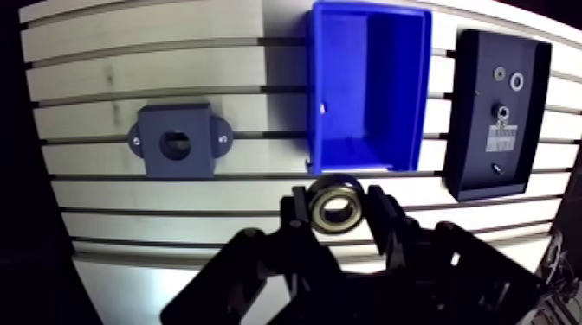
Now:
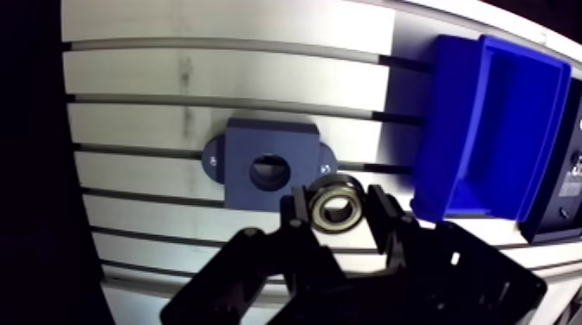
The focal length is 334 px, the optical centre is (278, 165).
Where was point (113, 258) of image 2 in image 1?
[80, 233]
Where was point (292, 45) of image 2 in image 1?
[184, 42]
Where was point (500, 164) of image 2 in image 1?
[392, 120]
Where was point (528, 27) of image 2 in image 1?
out of view
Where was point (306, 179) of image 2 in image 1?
[204, 148]
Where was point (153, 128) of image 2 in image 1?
[93, 120]
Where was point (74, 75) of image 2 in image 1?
[35, 87]
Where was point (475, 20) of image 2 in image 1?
out of view
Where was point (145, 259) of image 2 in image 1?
[102, 232]
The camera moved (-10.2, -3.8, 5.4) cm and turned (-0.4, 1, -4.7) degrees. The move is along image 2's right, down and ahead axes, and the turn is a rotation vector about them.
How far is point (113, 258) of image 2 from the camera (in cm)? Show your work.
In image 1: (80, 233)
Lens distortion: too large to triangulate
Depth by eye ≈ 34.6 cm
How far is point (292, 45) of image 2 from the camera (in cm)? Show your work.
In image 1: (184, 42)
Lens distortion: too large to triangulate
Depth by eye ≈ 26.0 cm
